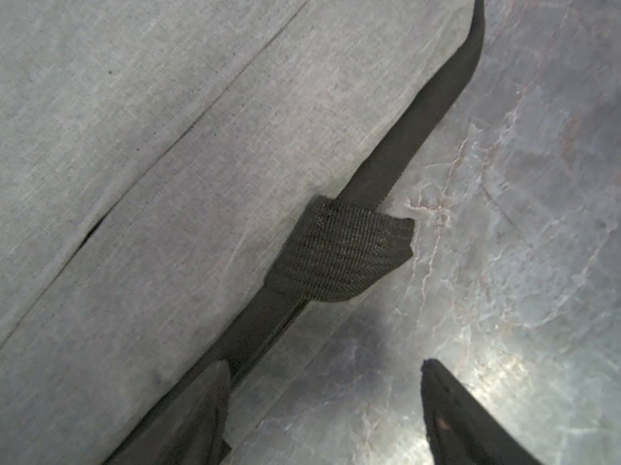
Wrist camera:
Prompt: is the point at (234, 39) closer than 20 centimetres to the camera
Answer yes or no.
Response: yes

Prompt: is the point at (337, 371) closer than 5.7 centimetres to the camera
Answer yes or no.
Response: no

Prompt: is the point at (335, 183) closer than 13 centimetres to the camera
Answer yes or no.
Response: yes

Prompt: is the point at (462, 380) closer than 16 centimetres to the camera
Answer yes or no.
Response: yes

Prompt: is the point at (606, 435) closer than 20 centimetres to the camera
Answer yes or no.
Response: yes

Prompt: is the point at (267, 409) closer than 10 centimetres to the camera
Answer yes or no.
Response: no

